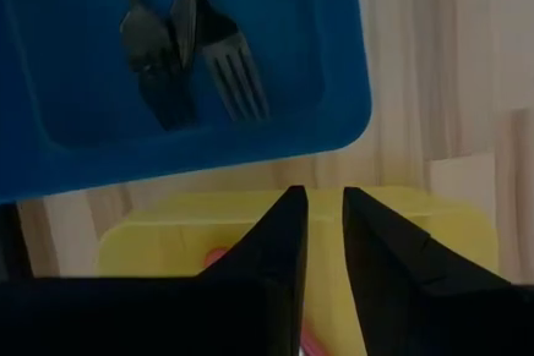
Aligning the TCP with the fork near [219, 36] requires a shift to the left.
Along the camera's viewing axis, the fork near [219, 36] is 22 cm out.
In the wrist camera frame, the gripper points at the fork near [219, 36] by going up.
